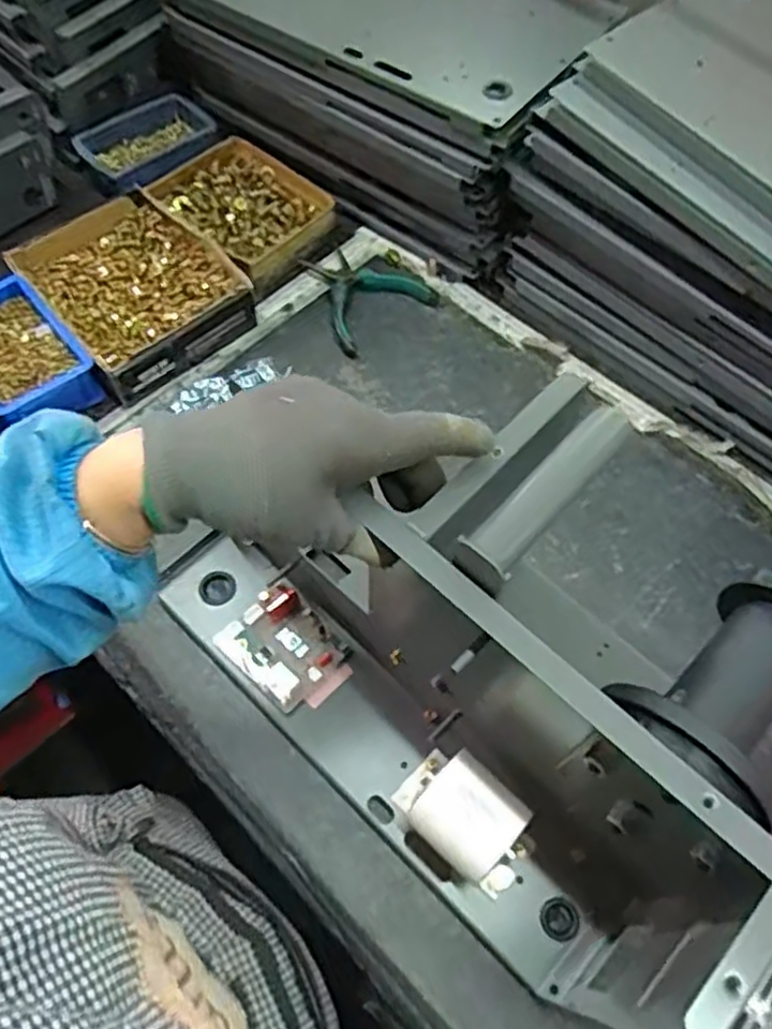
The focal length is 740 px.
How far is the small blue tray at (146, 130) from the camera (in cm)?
86.2
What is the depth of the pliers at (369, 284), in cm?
78.9
